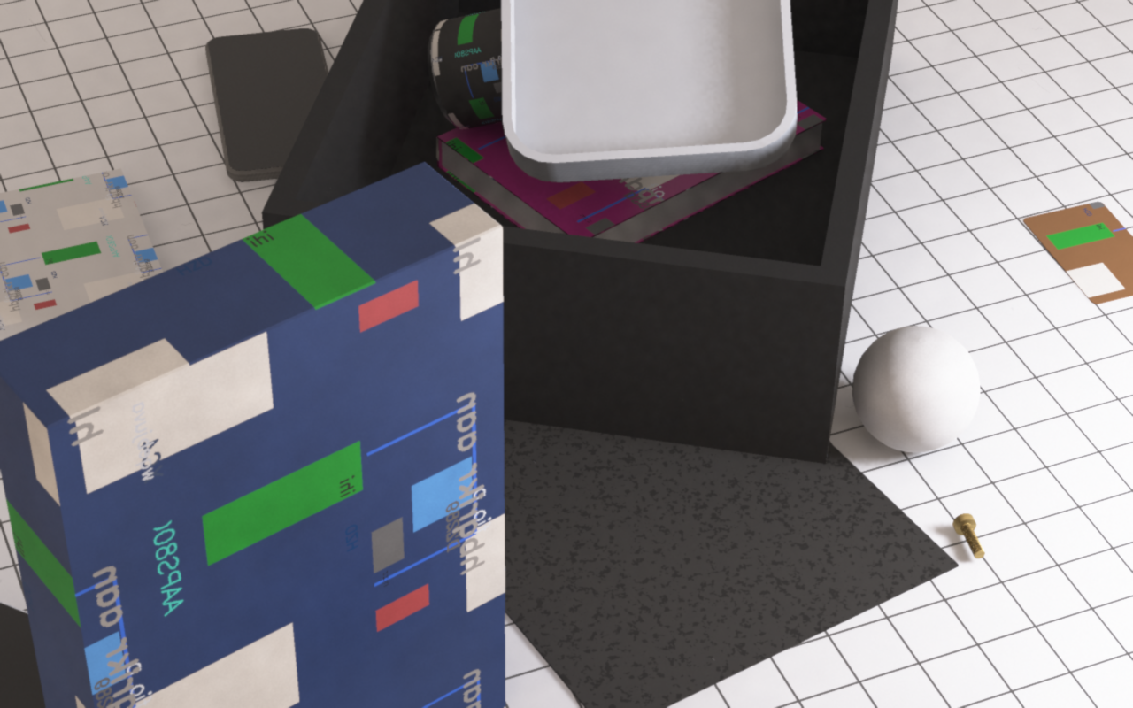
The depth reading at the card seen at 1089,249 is 1.42 meters.
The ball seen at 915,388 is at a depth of 1.24 meters.
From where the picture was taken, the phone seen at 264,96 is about 1.52 meters away.
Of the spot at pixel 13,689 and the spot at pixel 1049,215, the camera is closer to the spot at pixel 13,689.
